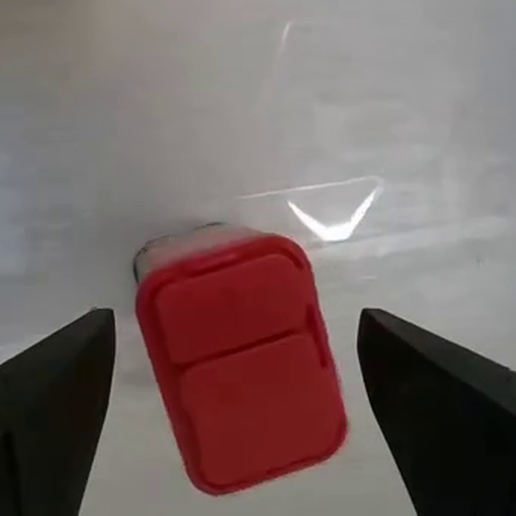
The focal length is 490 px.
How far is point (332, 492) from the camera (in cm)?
22.4
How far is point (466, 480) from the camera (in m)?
0.071
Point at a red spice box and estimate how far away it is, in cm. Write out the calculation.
Pixel: (238, 356)
Edges: (209, 248), (281, 475)
Apparent size = √((281 - 209)² + (475 - 248)²) = 238 px
Actual size ≈ 6.3 cm
Depth = focal length · actual size / apparent size = 490 · 6.3 / 238 = 13.0 cm
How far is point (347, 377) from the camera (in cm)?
21.9
